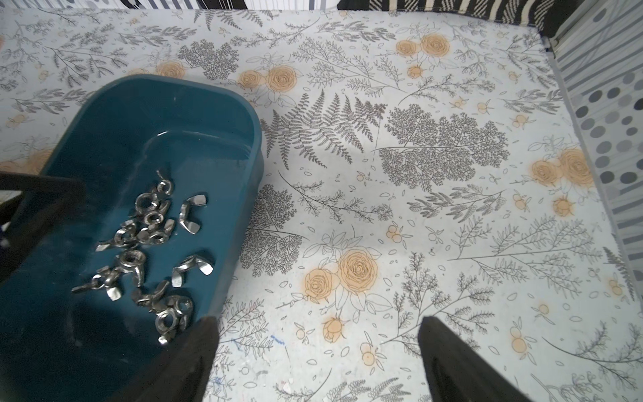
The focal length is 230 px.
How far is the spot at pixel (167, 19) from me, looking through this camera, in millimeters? Close to 320 millimeters.
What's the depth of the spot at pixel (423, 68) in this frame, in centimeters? 29.7 centimeters, roughly.
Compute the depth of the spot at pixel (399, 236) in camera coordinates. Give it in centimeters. That's 23.3 centimeters.
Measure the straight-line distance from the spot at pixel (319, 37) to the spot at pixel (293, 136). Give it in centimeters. The distance is about 14.9 centimeters.
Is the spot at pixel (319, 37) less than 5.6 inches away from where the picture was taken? Nope.
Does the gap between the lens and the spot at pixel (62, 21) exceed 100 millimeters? Yep.
